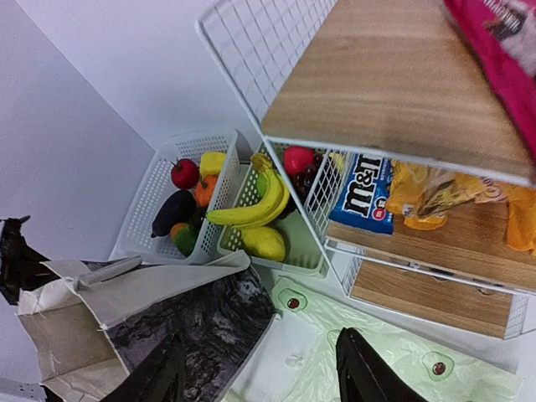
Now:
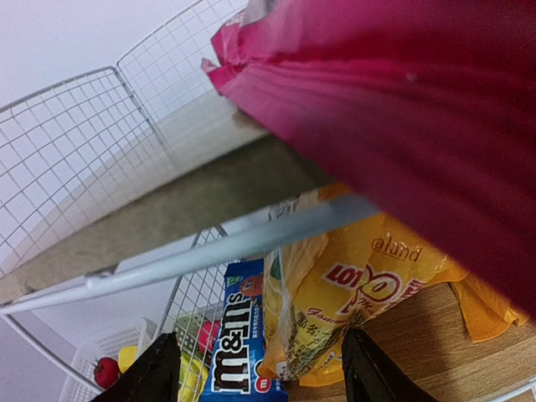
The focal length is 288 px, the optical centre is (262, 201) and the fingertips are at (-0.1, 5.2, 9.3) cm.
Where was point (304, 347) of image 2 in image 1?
[445, 202]
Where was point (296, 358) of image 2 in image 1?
[431, 206]
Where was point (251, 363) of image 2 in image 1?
[374, 197]
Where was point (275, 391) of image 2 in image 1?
[386, 222]
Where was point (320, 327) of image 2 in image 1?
[460, 196]
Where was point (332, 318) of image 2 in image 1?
[469, 195]
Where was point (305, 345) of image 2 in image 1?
[446, 202]
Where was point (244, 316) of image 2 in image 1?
[376, 162]
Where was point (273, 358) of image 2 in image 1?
[403, 200]
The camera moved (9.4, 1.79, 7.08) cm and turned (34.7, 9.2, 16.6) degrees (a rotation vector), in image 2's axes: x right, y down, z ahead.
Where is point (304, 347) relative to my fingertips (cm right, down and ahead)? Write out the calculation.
In image 1: (445, 202)
Lens distortion: too large to triangulate
Depth by eye ≈ 10.4 cm
Right of the camera ≈ 1.7 cm
Down from the camera ≈ 5.8 cm
From the fingertips = (right, down, depth) - fingertips = (1.7, 5.8, 10.4) - (-0.1, 5.2, 9.3) = (1.8, 0.6, 1.1) cm
Would closing now pinch that exact spot? maybe
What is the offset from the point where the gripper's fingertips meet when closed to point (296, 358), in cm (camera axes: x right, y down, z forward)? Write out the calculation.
In image 1: (431, 206)
Lens distortion: too large to triangulate
Depth by eye ≈ 11.1 cm
Right of the camera ≈ 1.5 cm
Down from the camera ≈ 6.8 cm
From the fingertips = (right, down, depth) - fingertips = (1.5, 6.8, 11.1) - (-0.1, 5.2, 9.3) = (1.6, 1.6, 1.8) cm
Would closing now pinch that exact spot? no
